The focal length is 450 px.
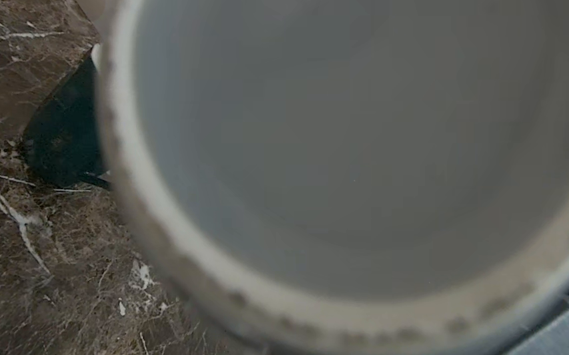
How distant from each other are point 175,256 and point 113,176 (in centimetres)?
1.1

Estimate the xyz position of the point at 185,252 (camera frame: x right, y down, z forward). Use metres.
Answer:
(-0.010, 0.007, 0.049)

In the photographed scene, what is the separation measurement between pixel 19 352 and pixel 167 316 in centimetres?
14.2

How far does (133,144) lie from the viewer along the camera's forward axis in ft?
0.16

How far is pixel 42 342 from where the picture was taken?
1.117ft

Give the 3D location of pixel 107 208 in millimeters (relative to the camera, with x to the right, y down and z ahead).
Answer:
(-172, 27, 465)

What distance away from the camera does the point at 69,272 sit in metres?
0.39

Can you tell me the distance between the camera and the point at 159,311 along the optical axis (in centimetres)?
44.7

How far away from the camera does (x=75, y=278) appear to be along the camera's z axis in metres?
0.39

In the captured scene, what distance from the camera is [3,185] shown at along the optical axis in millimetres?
383

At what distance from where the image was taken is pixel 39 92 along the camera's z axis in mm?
476

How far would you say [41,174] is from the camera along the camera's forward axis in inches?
16.29

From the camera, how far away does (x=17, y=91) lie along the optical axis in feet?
1.48

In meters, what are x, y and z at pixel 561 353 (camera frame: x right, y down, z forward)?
(0.078, 0.046, 0.123)
